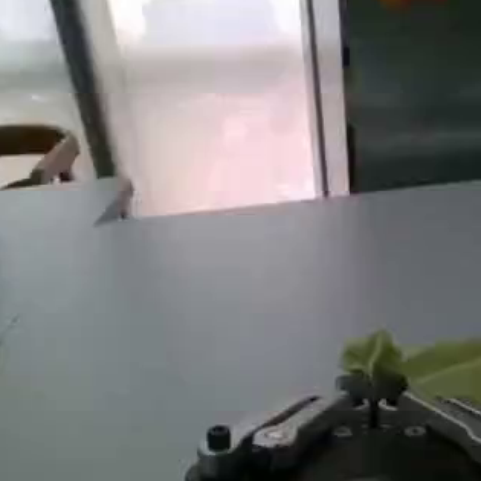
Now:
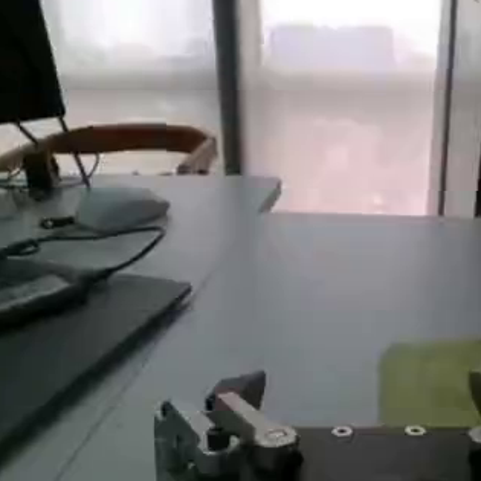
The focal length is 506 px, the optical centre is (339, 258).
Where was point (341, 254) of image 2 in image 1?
[179, 263]
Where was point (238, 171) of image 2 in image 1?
[110, 170]
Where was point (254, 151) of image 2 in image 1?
[125, 145]
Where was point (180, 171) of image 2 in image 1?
[35, 178]
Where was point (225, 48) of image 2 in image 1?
[69, 31]
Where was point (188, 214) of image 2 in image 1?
[13, 239]
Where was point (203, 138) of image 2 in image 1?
[60, 136]
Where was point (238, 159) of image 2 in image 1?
[108, 155]
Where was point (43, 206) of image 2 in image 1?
out of view
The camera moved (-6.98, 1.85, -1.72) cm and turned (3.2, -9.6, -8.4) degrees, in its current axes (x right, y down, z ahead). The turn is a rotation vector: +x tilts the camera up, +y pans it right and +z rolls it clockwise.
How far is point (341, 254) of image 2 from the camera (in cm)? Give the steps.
In image 1: (179, 263)
Lens distortion: small
Corrected for the turn = (179, 263) rotated by (-3.2, 9.6, 8.4) degrees = (267, 274)
Parallax in x = 267 − 341 = -74 px
Pixels from centre = 267 − 339 = -72 px
Depth = (focal length × move right − pixels from centre × move ahead) / parallax = (506 × (-6.98) − (-72) × (-1.72)) / (-74) = (-3531.88 − 123.84) / (-74) = -3655.72 / (-74) = 49.4 cm
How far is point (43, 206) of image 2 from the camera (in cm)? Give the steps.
In image 1: out of view, so can't triangulate
Depth ≈ 61.9 cm
